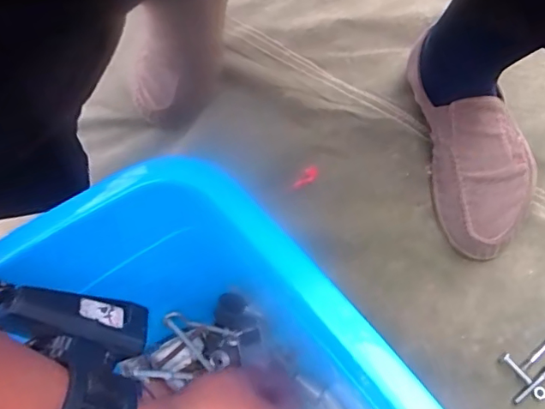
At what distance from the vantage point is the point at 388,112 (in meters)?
0.54

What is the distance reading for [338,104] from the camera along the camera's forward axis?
55.6 cm

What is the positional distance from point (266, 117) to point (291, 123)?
1.18 inches

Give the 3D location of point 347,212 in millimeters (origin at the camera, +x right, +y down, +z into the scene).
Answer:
(76, 7, 495)

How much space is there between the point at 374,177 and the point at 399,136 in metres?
0.06

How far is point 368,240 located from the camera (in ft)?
1.57

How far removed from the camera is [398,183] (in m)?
0.51

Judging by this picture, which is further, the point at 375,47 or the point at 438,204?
the point at 375,47

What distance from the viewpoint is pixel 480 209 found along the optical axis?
44.2cm

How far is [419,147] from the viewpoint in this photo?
0.52m

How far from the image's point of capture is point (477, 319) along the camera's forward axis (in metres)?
0.42

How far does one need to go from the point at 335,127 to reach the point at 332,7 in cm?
18.2

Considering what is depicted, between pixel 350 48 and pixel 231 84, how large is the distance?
0.15 m

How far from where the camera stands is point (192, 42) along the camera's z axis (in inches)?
21.90

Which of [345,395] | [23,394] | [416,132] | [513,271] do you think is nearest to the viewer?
[23,394]

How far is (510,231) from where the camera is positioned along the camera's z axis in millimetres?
444

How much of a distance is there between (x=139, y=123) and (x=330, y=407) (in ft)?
1.27

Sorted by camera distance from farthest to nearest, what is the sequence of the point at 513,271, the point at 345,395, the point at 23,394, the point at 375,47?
the point at 375,47 → the point at 513,271 → the point at 345,395 → the point at 23,394

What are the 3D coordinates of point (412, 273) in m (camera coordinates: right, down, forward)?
(0.131, 0.064, 0.453)

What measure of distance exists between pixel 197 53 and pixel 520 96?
1.182ft

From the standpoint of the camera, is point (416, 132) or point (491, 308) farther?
point (416, 132)

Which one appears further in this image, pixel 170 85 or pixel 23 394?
pixel 170 85

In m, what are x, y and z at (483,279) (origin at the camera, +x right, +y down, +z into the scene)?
(0.199, 0.070, 0.449)
